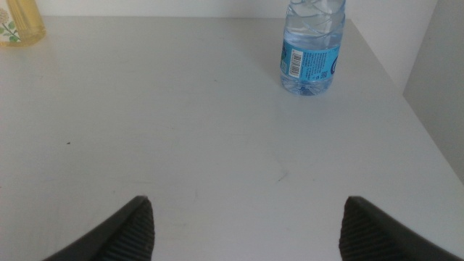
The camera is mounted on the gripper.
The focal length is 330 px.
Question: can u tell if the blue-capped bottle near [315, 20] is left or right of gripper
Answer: Right.

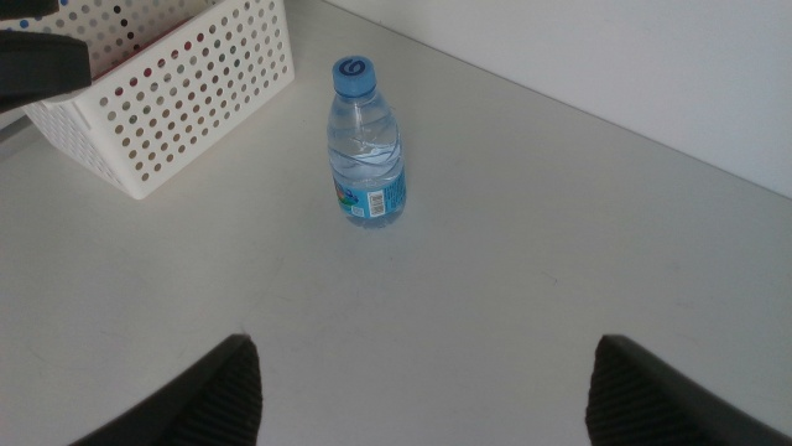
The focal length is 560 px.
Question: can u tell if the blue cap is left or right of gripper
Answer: Left.

